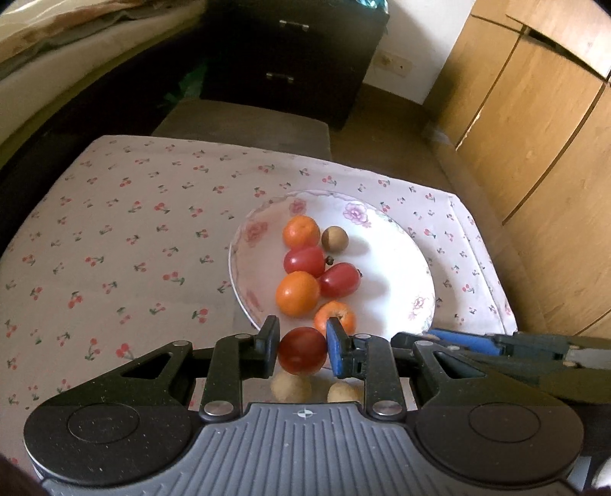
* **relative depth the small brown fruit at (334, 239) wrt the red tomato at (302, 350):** 128 mm
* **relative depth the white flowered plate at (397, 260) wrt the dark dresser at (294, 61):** -496 mm
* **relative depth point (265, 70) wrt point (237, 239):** 570 mm
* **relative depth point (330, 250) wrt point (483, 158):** -560 mm
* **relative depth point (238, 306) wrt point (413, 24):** -665 mm
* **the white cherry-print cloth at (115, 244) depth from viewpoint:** 226 mm
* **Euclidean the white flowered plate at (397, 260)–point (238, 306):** 164 mm
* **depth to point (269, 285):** 237 mm
